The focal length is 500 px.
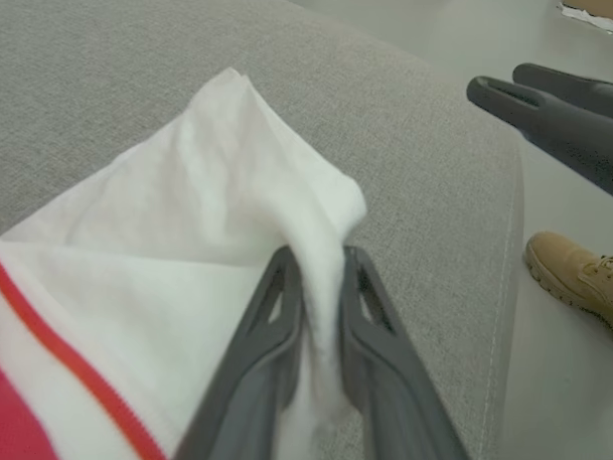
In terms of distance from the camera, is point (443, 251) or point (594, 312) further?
point (594, 312)

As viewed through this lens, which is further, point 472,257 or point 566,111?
point 472,257

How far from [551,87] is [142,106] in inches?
7.89

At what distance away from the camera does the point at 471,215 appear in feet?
0.987

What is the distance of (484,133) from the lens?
1.285 ft

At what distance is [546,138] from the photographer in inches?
6.52

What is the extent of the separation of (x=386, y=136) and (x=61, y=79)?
19.6 centimetres

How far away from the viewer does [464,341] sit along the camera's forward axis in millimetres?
232

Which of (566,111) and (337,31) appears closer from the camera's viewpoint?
(566,111)

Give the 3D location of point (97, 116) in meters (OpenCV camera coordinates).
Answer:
(-0.105, -0.057, 0.245)

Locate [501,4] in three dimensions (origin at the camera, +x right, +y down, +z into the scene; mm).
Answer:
(798, -923, 2005)

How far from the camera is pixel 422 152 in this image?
0.328m

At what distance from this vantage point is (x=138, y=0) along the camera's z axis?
0.367 m

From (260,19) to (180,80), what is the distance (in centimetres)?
14.4

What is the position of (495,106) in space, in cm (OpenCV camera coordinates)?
(6.9, -4.5, 17.9)

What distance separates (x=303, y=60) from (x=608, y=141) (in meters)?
0.259

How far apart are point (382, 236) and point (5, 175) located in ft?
0.567

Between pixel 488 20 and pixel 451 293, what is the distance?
6.188 ft

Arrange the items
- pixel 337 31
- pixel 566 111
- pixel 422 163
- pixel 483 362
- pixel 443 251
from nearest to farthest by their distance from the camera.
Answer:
pixel 566 111 < pixel 483 362 < pixel 443 251 < pixel 422 163 < pixel 337 31

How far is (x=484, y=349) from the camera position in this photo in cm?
23.6

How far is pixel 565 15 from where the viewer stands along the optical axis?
210.2cm

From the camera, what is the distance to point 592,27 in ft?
6.843

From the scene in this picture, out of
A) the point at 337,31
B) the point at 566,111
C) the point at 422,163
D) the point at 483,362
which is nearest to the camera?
the point at 566,111
